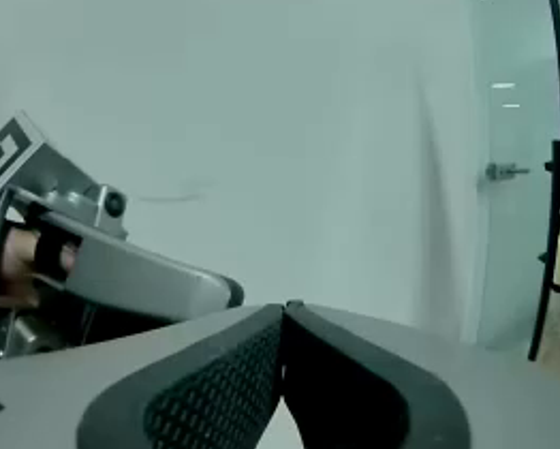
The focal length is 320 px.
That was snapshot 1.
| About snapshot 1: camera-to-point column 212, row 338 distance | 9.2cm |
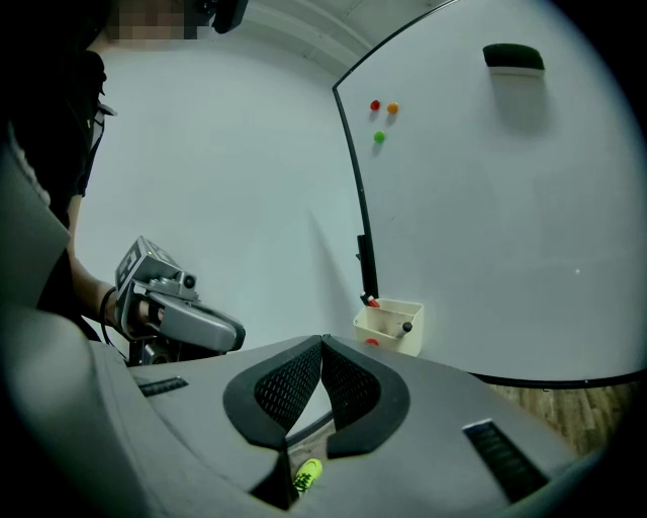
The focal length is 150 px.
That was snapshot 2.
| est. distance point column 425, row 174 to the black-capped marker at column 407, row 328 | 27.7cm |
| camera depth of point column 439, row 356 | 23.9cm |
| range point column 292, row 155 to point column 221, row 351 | 94.9cm |
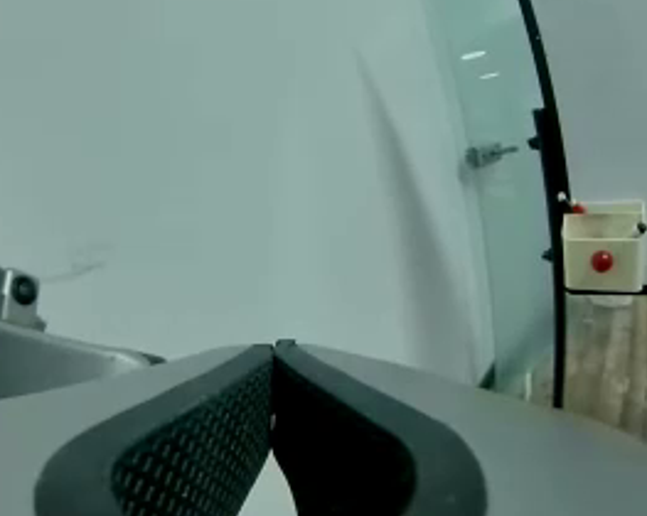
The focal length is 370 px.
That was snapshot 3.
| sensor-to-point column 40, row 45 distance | 37.1cm |
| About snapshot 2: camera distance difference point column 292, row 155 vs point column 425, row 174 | 53.0cm |
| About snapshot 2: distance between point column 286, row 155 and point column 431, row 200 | 79.7cm |
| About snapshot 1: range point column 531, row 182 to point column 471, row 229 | 46.2cm |
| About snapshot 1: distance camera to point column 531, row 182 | 131.6cm |
